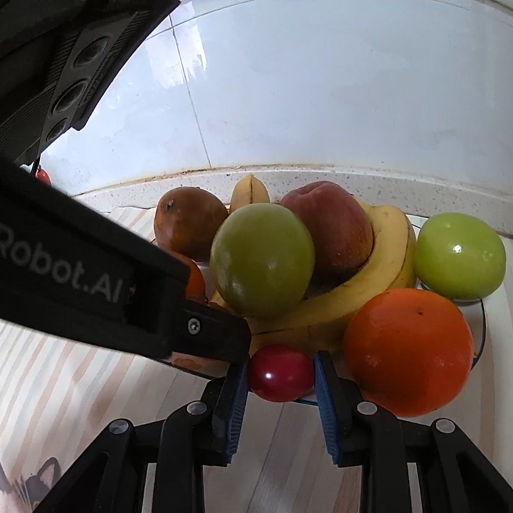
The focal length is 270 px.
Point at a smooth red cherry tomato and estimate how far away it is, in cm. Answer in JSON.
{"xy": [281, 372], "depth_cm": 10.8}
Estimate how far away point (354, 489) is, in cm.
10.5
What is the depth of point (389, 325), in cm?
9.7
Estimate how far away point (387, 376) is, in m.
0.089
